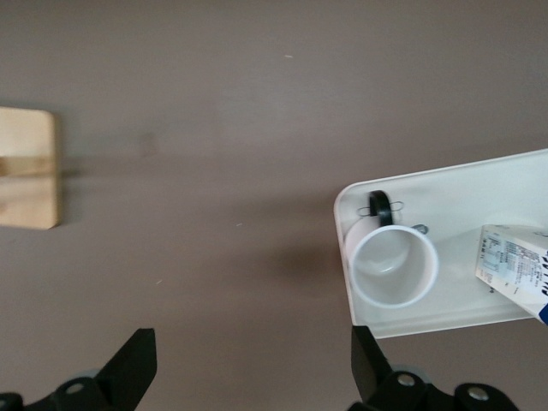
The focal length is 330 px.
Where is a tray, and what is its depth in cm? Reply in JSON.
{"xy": [454, 200], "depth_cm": 42.5}
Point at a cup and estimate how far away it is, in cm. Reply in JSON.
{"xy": [392, 259], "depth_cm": 44.4}
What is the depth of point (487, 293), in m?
0.443
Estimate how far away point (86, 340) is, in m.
0.499
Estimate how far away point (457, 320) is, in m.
0.451
